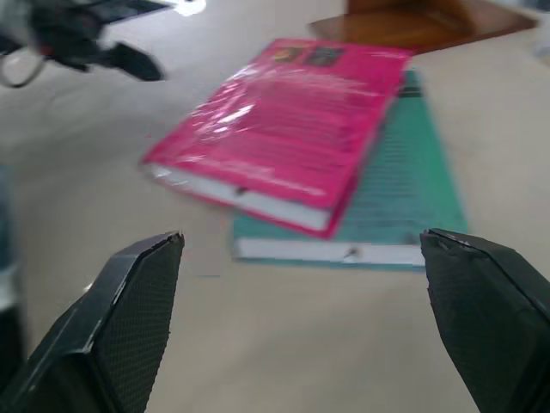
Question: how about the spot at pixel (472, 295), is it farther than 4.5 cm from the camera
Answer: yes

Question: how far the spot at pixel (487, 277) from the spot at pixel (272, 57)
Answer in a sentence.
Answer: Measured in 3D, the distance from the spot at pixel (487, 277) to the spot at pixel (272, 57) is 34.9 cm.

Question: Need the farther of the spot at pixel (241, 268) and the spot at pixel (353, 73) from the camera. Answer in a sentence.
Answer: Seen from the camera, of the spot at pixel (241, 268) and the spot at pixel (353, 73) the further one is the spot at pixel (353, 73).

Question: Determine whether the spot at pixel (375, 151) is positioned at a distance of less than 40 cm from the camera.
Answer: yes

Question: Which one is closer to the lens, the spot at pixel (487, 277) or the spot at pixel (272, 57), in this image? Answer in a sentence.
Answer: Of the spot at pixel (487, 277) and the spot at pixel (272, 57), the camera is closer to the spot at pixel (487, 277).

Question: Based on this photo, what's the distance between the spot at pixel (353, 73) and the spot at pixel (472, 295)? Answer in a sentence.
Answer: Going straight from the spot at pixel (353, 73) to the spot at pixel (472, 295) covers 29.3 cm.

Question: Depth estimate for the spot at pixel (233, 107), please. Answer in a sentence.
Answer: Relative to the camera, the spot at pixel (233, 107) sits at a depth of 30.6 cm.

